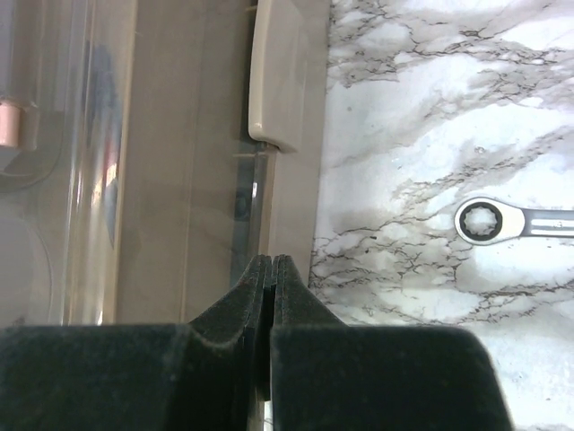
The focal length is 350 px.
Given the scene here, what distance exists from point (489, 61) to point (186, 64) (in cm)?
22.4

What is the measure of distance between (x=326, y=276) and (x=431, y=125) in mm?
157

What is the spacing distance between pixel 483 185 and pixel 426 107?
0.08m

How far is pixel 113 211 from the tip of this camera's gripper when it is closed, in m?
0.08

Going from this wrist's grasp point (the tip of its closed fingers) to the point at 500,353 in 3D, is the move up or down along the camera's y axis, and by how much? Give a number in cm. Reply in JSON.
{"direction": "down", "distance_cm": 8.0}

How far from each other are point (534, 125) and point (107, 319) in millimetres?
300

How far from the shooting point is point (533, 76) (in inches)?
9.93

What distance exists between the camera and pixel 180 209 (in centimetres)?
19.8

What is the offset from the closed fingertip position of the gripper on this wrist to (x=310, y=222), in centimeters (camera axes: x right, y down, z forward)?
(2.5, -1.5, 16.6)

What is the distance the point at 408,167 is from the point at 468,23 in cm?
12.0

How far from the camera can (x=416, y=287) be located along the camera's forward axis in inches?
11.23

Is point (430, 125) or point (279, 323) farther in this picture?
point (430, 125)

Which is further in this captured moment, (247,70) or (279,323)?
(247,70)

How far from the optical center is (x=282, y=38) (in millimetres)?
231

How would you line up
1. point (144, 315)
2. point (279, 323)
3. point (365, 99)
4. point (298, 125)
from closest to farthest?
1. point (279, 323)
2. point (144, 315)
3. point (298, 125)
4. point (365, 99)

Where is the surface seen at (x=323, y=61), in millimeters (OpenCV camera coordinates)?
(31, -141, 316)

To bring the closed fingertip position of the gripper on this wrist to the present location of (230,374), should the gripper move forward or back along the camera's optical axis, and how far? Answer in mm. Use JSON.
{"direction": "back", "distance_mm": 100}

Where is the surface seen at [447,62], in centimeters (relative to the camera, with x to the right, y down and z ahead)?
(12.7, -12.4, 28.0)

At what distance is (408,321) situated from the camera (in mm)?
287

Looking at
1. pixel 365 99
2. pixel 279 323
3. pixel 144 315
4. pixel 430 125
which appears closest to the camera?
pixel 279 323

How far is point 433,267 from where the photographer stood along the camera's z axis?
11.02 inches

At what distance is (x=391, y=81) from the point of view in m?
0.30

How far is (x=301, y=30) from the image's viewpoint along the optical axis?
0.26 meters

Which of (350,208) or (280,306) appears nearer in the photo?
(280,306)

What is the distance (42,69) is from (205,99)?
86mm

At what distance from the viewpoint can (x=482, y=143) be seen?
26.7cm

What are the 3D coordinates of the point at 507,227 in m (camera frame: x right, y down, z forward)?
(0.159, 0.007, 0.255)
